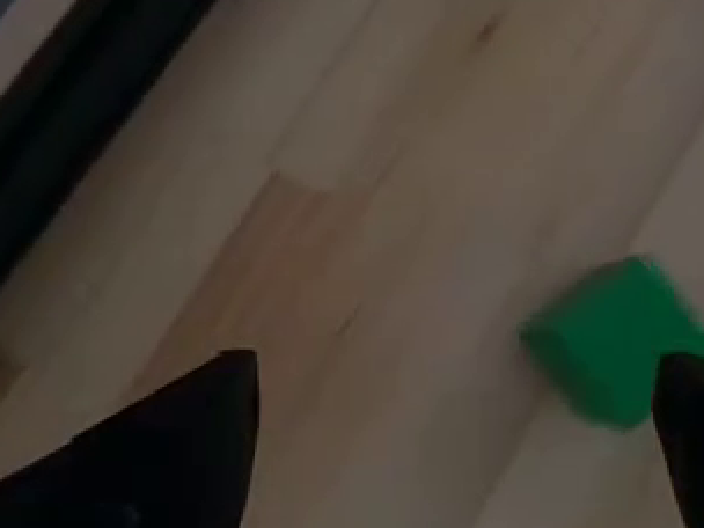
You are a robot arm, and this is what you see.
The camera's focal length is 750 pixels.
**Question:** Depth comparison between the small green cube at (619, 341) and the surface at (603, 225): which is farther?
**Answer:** surface at (603, 225)

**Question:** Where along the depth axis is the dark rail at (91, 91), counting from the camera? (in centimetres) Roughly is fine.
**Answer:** 18

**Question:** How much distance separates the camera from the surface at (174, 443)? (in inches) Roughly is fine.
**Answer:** 3

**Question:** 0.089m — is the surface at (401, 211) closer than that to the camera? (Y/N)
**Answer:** N.

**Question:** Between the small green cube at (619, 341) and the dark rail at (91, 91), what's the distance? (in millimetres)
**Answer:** 135

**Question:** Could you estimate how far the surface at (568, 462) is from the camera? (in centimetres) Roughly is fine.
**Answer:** 19

